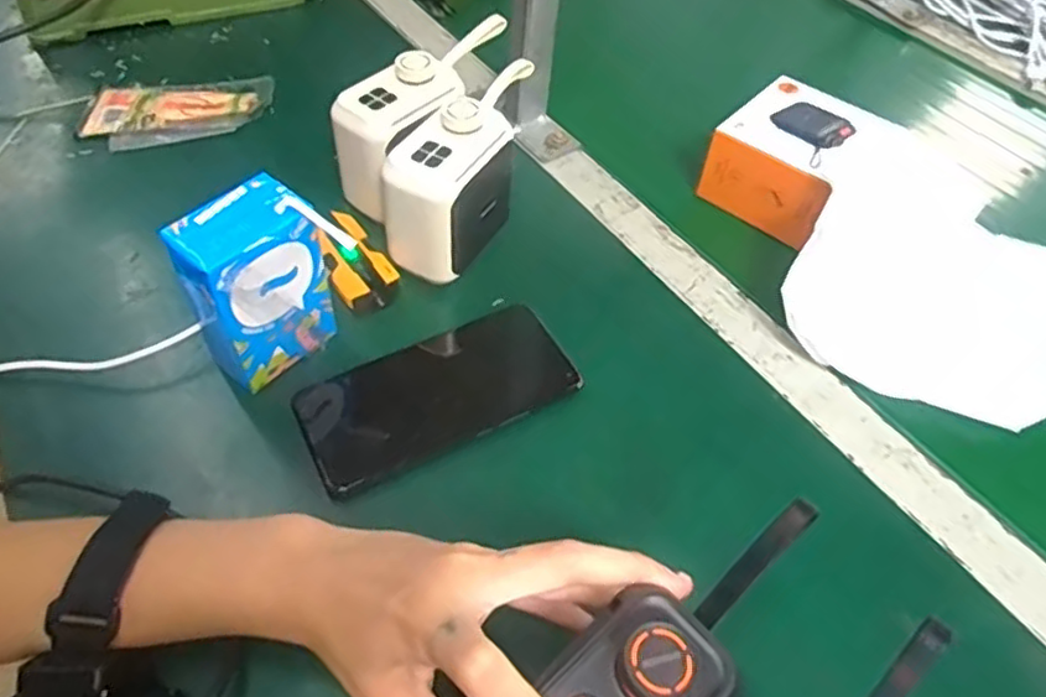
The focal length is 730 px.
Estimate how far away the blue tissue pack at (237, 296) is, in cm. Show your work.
Opposite edges: (216, 197), (305, 358)
Real size ~ 10.2 cm
Size in the image = sqrt((305 - 216)**2 + (358 - 197)**2) = 184 px
Distance = focal length * real size / size in the image = 730 * 10.2 / 184 = 40.5 cm
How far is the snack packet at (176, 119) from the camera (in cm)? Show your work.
Opposite edges: (83, 122), (266, 109)
Real size ~ 15.1 cm
Size in the image = sqrt((266 - 83)**2 + (122 - 109)**2) = 183 px
Distance = focal length * real size / size in the image = 730 * 15.1 / 183 = 60.2 cm
